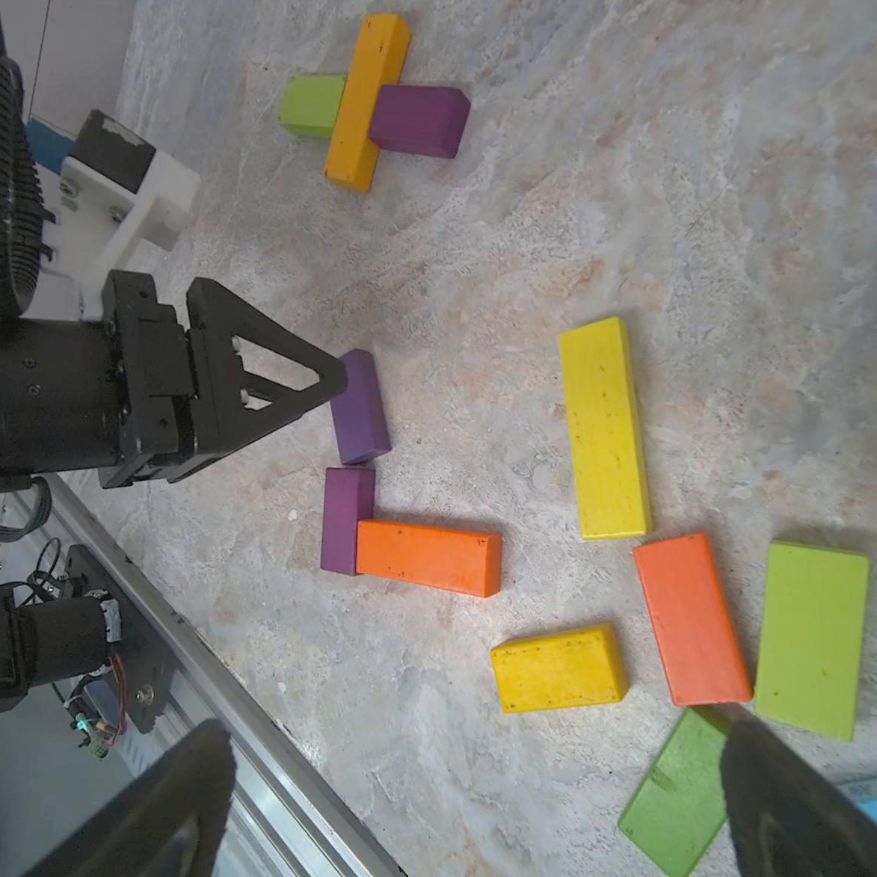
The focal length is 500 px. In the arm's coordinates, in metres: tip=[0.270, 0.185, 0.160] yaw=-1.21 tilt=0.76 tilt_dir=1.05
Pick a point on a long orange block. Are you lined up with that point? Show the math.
Long orange block: pixel (430, 558)
Where the gripper would land if lowered vertically: (649, 616)
Offset right in the image ≈ -0.115 m
Offset up in the image ≈ 0.016 m
Image right, in the arm's axes = (cos(yaw), sin(yaw)) = (cos(-1.21), sin(-1.21)) = (0.353, -0.936)
Image up, in the arm's axes = (-sin(yaw), cos(yaw)) = (0.936, 0.353)
Move = offset right × image right + offset up × image up = -0.115 × (0.353, -0.936) + 0.016 × (0.936, 0.353) = (-0.026, 0.113) m
Goal = tip + move = (0.270, 0.185) + (-0.026, 0.113) = (0.244, 0.298) m
Distance to move = √((-0.026)² + 0.113²) = 0.116 m
Lined up (within 0.02 m)? 0.116 ≥ 0.02, so no
